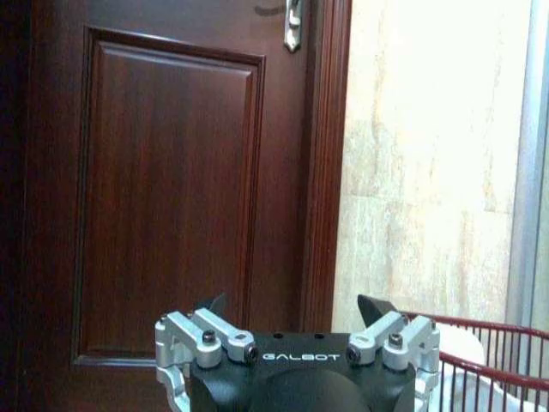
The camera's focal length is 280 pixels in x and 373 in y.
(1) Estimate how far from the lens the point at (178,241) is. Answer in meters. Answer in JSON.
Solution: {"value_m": 0.715}
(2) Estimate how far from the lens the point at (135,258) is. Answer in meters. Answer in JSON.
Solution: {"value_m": 0.701}
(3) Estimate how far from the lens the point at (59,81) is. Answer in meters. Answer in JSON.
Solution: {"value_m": 0.659}
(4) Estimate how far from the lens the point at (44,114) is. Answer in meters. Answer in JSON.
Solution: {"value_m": 0.655}
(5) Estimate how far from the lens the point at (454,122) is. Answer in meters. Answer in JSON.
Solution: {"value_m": 0.690}
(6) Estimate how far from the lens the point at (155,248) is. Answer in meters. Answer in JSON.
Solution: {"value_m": 0.708}
